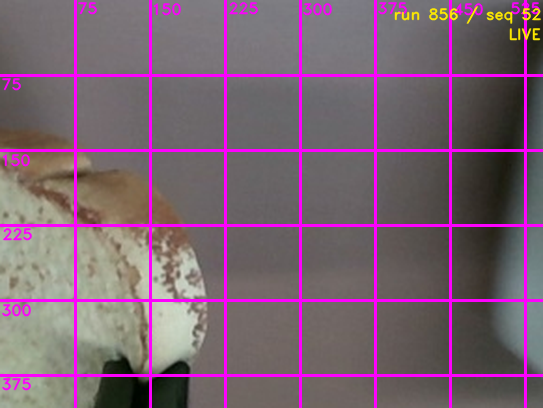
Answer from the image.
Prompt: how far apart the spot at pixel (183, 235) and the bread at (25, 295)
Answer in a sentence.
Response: The segment joining the spot at pixel (183, 235) and the bread at (25, 295) has a length of 0.041 metres.

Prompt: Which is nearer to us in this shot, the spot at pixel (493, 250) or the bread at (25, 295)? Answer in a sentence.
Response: Between the spot at pixel (493, 250) and the bread at (25, 295), the one more in the foreground is the bread at (25, 295).

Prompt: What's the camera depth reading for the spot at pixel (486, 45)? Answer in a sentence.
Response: Measured from the camera, the spot at pixel (486, 45) is 0.446 metres away.

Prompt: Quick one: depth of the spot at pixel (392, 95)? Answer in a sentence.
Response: Looking through the camera, the spot at pixel (392, 95) is about 0.439 metres away.

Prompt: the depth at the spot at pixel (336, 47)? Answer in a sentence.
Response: The distance between the lens and the spot at pixel (336, 47) is 0.419 metres.

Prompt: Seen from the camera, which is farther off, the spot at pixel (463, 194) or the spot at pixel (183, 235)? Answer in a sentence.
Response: Between the spot at pixel (463, 194) and the spot at pixel (183, 235), the object deeper in the scene is the spot at pixel (463, 194).

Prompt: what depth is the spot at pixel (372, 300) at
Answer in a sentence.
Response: The spot at pixel (372, 300) has a depth from the camera of 0.480 metres.

